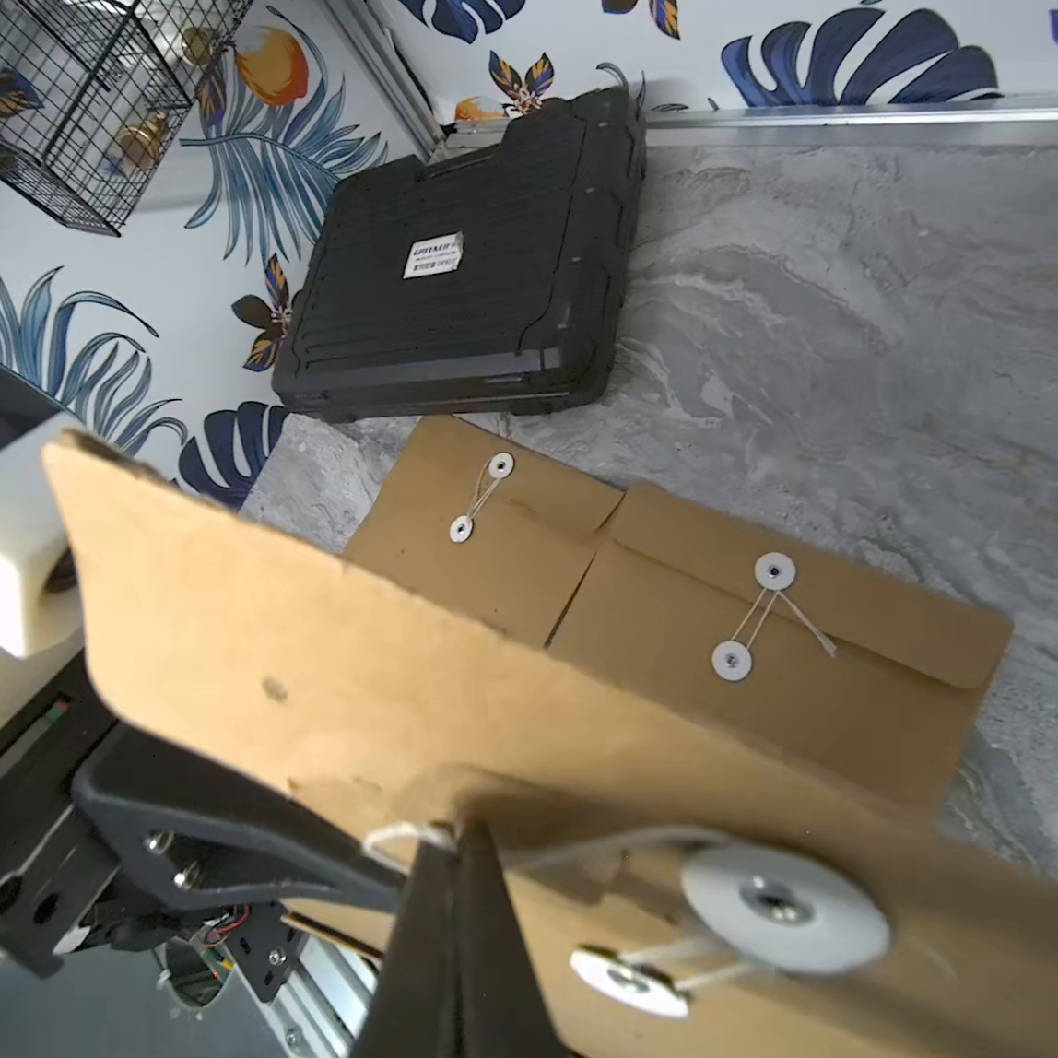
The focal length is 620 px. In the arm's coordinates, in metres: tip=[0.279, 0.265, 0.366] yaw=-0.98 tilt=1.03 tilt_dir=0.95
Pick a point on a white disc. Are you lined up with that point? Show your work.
White disc: at (644, 991)
Going straight down, the gripper lands at: (755, 848)
Error right in the image ≈ 0.009 m (measured parallel to the ground, though from here the point appears left of the landing spot)
Error up in the image ≈ -0.023 m
Image right, in the arm's axes = (cos(yaw), sin(yaw)) = (cos(-0.98), sin(-0.98)) = (0.557, -0.830)
Image up, in the arm's axes = (-sin(yaw), cos(yaw)) = (0.830, 0.557)
Move = error right × image right + error up × image up = 0.009 × (0.557, -0.830) + (-0.023) × (0.830, 0.557) = (-0.014, -0.020) m
Target = tip + move = (0.279, 0.265) + (-0.014, -0.020) = (0.265, 0.245) m
Length of the move = √((-0.014)² + (-0.020)²) = 0.024 m
Lined up (within 0.02 m)? 0.024 ≥ 0.02, so no
